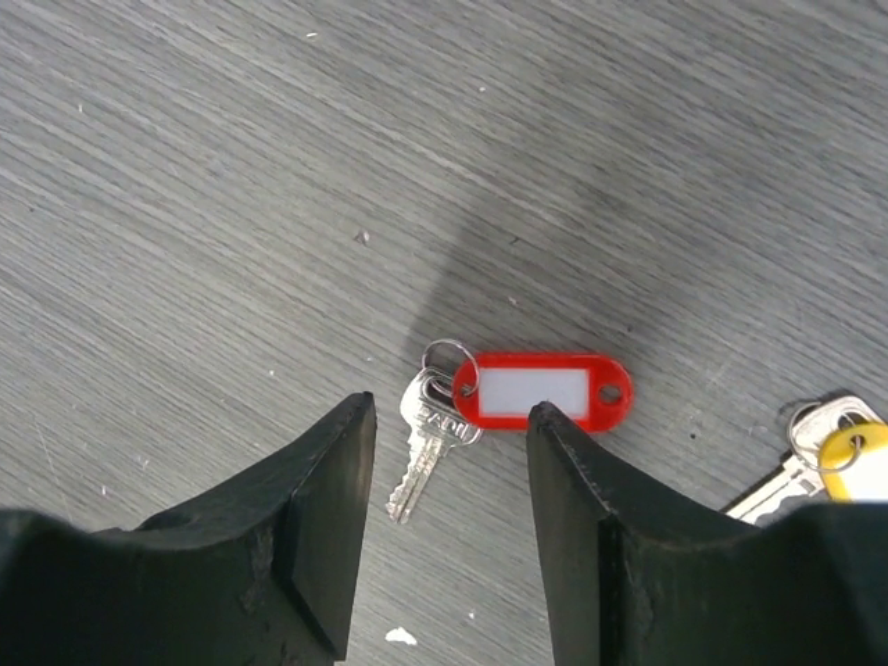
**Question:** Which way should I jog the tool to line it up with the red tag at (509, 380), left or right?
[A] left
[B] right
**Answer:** B

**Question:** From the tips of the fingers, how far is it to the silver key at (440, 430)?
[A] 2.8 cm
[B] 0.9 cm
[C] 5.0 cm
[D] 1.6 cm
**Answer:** A

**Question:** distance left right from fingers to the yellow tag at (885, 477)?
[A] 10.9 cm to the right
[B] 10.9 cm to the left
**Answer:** A

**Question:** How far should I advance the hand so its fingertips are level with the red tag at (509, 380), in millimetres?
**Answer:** 15 mm

